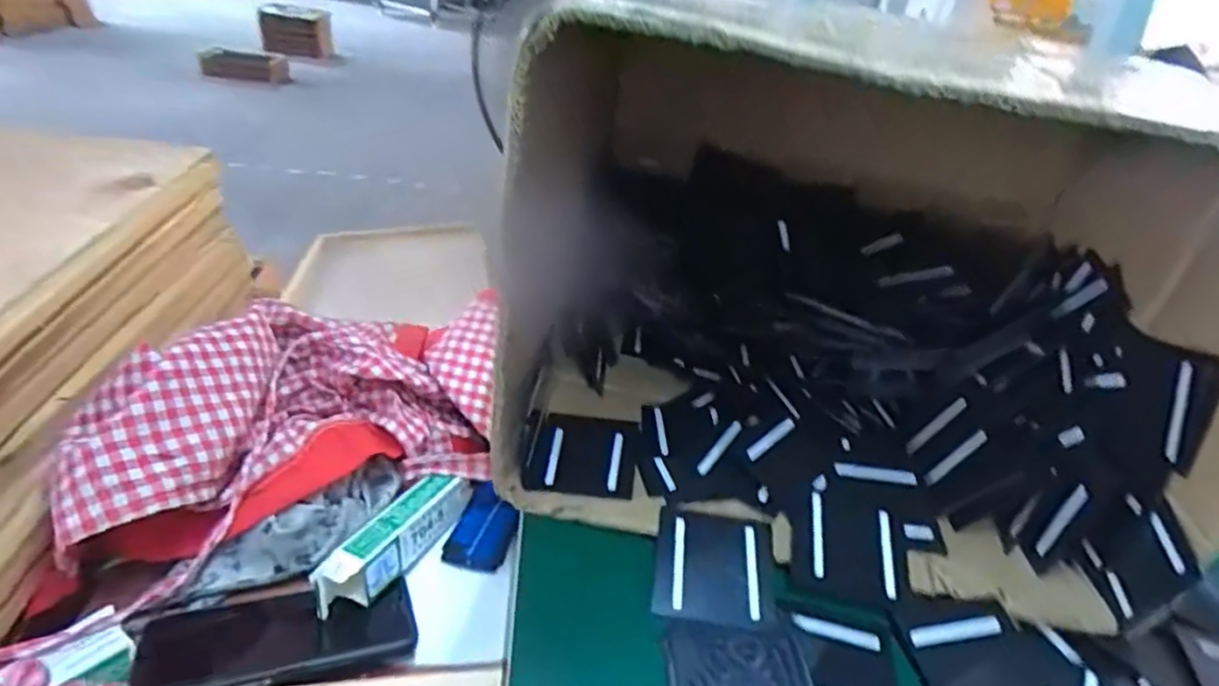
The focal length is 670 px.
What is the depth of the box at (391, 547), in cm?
51.4
